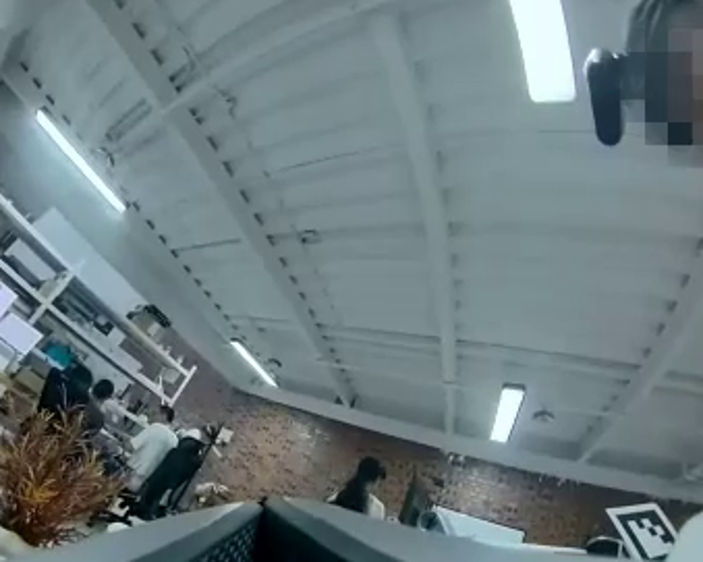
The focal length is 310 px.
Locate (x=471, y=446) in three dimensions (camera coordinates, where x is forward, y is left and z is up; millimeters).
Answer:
(3626, -1603, -1968)

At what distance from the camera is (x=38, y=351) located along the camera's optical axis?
5.795 feet

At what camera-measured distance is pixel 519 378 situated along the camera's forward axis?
300.4cm

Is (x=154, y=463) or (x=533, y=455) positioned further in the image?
(x=533, y=455)

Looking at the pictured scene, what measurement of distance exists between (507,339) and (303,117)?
2349 mm

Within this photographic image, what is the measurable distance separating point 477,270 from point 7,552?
262.8 cm

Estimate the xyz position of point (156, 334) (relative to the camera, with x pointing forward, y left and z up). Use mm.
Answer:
(2968, 2130, -539)

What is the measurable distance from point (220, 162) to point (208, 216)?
25.97 inches

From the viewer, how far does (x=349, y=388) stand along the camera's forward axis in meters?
4.174

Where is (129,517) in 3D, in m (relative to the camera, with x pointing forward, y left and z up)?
(1.608, 1.698, -1.883)

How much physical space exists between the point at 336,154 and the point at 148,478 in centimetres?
274.6

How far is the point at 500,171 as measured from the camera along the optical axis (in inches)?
72.37

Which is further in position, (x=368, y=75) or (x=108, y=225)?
(x=108, y=225)

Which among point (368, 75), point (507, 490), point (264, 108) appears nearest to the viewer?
point (368, 75)

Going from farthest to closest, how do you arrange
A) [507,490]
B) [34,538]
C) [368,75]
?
1. [507,490]
2. [368,75]
3. [34,538]

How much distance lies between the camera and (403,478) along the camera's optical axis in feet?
11.424

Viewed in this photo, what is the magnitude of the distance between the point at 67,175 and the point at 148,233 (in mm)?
1121

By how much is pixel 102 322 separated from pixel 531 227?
12.923 ft

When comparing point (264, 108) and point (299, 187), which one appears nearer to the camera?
point (264, 108)

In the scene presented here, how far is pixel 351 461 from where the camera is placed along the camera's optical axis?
3.660m

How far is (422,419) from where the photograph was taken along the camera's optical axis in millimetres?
3970

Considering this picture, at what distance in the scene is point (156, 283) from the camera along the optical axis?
3478 mm

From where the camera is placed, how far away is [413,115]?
155.9 centimetres
